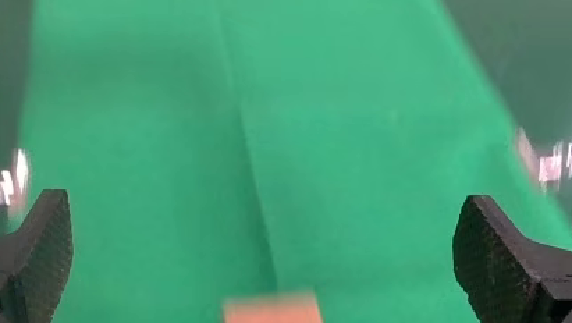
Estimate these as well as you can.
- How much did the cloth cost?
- The photo doesn't show what the cloth cost, so I can't tell.
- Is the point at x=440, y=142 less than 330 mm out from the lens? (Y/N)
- N.
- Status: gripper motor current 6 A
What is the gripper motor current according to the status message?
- The gripper motor current is 6 A.
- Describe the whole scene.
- A creased green cloth is spread over a dark, shiny surface, and a plain orange-pink object is partly visible at the bottom edge. Two dark gripper fingers reach in from the lower left and right. The picture is blurry.
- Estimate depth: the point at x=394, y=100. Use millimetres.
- Roughly 817 mm.
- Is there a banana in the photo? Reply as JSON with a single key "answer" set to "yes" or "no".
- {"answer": "no"}
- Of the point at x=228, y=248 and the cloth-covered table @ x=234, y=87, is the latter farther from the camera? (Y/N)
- Y.
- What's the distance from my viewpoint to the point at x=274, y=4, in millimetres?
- Close to 940 mm.
